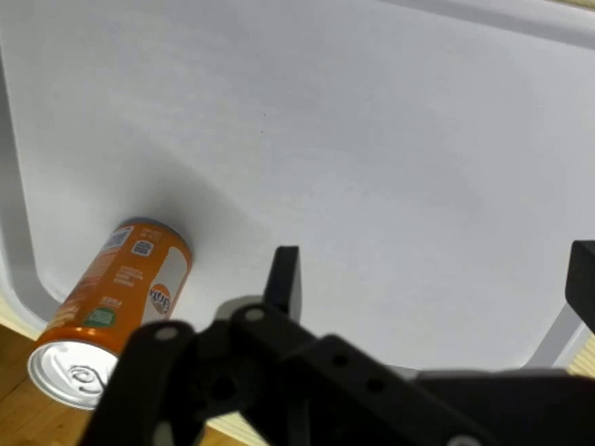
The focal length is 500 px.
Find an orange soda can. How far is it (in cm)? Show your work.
Pixel: (118, 281)
Edges: (53, 399), (172, 229)
Size in the image = sqrt((172 - 53)**2 + (399 - 229)**2) = 208 px
Actual size ~ 11.6 cm
Distance = focal length * actual size / size in the image = 500 * 11.6 / 208 = 27.9 cm
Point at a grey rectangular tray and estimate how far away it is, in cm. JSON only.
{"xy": [343, 137], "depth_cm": 29.2}
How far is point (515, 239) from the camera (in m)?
0.327
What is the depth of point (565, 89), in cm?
27.0
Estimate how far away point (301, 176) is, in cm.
30.8
